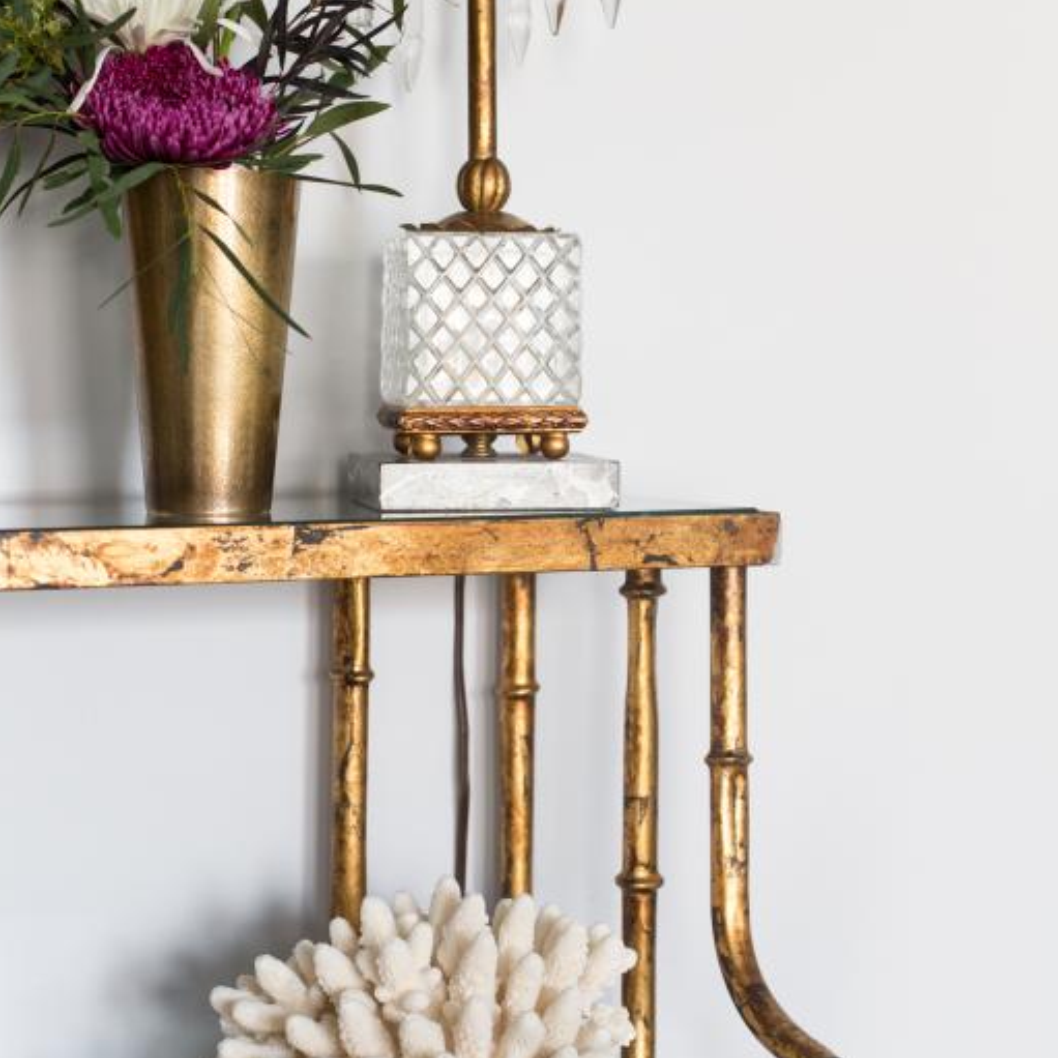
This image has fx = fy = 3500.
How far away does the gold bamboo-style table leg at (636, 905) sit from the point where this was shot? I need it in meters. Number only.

1.89

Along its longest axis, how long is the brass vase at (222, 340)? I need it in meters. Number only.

0.17

